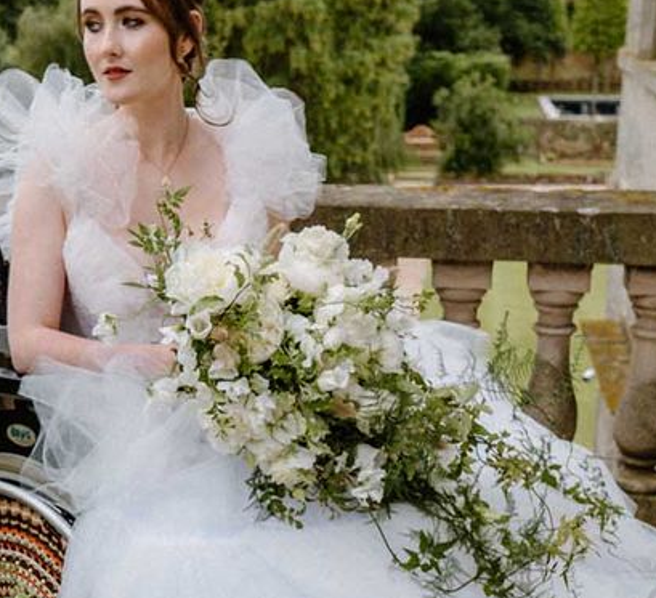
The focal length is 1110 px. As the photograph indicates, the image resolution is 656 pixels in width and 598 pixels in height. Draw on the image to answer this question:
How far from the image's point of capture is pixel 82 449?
6.81 feet

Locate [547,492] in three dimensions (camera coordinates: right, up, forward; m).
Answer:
(0.43, -0.38, 2.28)

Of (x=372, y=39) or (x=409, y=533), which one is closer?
(x=409, y=533)

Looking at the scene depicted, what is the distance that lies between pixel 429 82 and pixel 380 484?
1390 inches

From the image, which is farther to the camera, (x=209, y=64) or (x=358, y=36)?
(x=358, y=36)

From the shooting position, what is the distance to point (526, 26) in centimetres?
4233

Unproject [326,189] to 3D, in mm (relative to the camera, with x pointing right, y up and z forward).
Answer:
(-5, 323, 3277)

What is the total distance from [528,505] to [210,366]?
30.9 inches

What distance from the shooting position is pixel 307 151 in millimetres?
2696

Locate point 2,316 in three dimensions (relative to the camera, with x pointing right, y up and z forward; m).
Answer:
(-0.73, -0.04, 2.42)

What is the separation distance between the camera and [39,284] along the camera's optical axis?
7.45 feet

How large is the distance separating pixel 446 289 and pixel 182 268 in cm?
152

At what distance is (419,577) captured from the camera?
1891mm

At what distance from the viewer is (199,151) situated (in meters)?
2.63

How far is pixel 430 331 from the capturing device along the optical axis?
8.82 ft

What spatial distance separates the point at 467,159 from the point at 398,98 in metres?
5.34

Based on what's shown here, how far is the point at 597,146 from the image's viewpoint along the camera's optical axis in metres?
32.9

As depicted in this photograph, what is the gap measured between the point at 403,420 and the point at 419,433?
4 cm

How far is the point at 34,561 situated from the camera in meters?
2.09

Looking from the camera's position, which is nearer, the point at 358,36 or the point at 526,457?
the point at 526,457

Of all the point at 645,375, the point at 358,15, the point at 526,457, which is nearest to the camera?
the point at 526,457

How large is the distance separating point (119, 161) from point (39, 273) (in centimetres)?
33

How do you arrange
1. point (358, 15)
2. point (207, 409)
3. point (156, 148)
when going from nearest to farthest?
point (207, 409)
point (156, 148)
point (358, 15)
